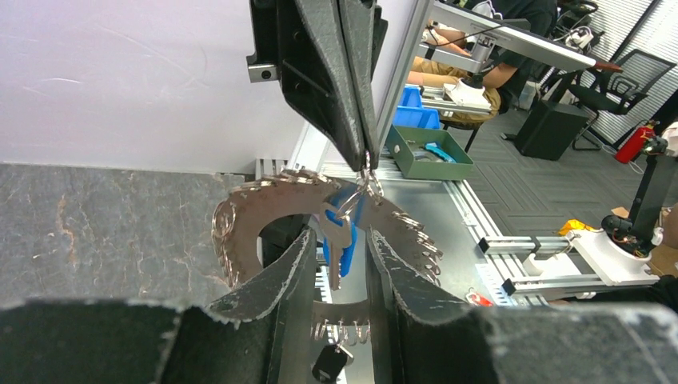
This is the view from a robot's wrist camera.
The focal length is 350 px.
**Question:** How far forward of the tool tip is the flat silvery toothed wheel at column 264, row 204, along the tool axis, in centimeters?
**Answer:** 3.3 cm

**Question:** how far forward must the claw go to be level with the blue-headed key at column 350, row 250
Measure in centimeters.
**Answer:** 1.3 cm

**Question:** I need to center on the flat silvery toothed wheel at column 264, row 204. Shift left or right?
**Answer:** left

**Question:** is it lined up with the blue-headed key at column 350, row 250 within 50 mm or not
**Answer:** yes

